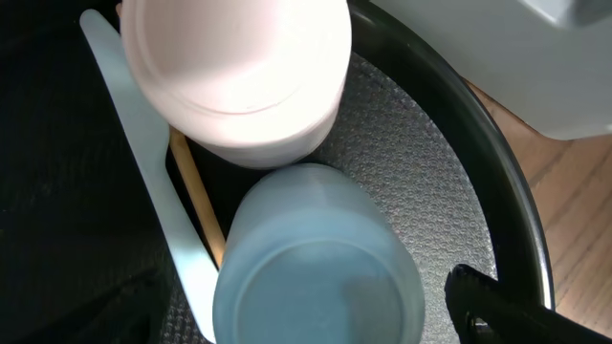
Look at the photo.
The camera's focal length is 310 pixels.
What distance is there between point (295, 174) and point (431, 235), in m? 0.083 metres
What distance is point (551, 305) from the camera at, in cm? 15.2 centimetres
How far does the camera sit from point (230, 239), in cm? 10.2 centimetres
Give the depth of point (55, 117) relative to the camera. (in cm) 14.9 centimetres
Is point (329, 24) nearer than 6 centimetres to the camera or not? No
